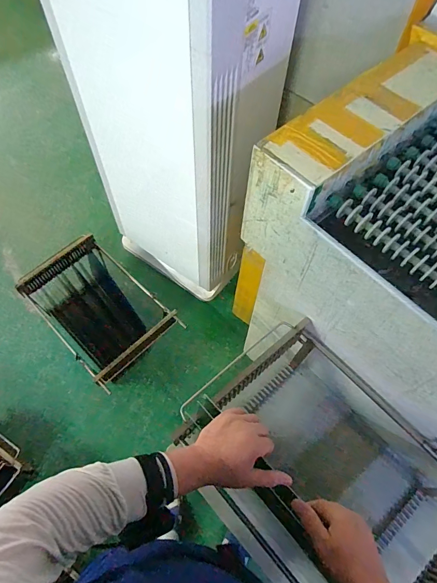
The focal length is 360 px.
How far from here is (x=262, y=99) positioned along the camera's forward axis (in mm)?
1052

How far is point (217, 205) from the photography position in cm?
120.8

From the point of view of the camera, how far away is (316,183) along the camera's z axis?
24.75 inches

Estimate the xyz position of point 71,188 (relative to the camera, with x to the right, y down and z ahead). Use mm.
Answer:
(-845, -585, 2066)

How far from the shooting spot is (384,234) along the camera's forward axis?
674 millimetres

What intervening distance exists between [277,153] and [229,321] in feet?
3.73

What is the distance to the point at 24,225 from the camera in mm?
1951

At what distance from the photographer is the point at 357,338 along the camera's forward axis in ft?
2.53

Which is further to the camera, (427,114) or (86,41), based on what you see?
(86,41)

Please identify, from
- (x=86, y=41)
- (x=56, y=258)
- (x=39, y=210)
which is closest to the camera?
(x=86, y=41)

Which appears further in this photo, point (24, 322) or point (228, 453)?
point (24, 322)

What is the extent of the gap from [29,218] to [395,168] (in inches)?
73.69

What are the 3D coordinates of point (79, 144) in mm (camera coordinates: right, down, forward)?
(-844, -883, 2201)

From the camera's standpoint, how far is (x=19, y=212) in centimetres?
198.3

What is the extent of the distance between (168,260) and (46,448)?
975mm

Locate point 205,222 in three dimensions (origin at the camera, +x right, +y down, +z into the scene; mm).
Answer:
(-46, -234, 1246)

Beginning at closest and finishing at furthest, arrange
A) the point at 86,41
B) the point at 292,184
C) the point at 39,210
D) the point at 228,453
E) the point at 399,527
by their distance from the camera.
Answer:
the point at 228,453 → the point at 292,184 → the point at 399,527 → the point at 86,41 → the point at 39,210

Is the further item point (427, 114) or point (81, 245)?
point (81, 245)

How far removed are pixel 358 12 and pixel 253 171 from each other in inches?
25.46

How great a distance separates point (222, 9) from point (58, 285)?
51.11 inches

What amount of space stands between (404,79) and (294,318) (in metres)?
0.55

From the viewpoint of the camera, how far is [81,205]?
2027mm

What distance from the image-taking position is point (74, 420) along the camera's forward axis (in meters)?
1.45
